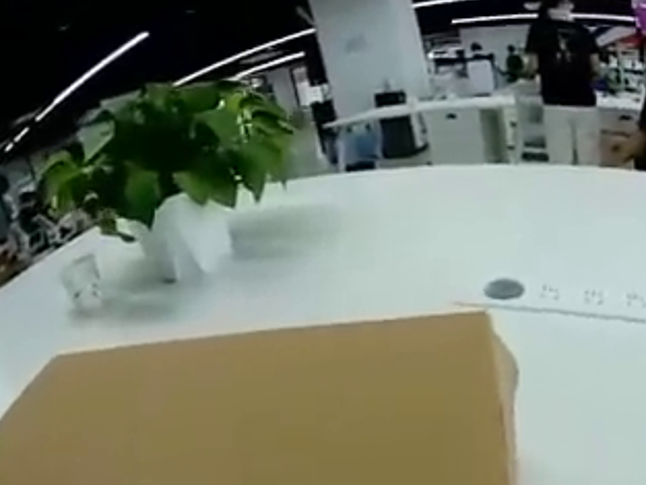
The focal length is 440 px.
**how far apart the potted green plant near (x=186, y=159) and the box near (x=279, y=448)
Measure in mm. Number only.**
484

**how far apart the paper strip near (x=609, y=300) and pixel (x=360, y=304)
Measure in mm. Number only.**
240

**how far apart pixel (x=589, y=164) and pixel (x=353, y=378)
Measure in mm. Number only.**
2742

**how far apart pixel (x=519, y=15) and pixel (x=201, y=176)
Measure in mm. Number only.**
6356

